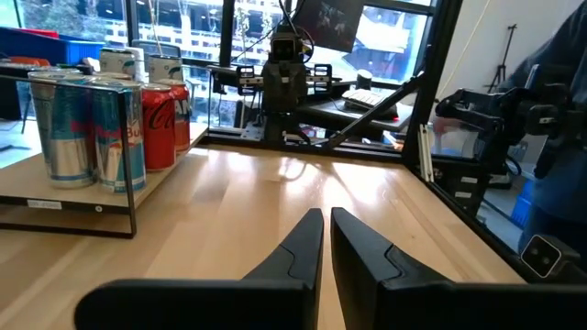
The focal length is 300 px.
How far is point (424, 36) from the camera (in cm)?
350.4
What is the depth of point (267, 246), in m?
0.38
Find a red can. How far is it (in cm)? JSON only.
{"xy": [158, 108], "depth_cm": 40.8}
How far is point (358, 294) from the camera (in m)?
0.07
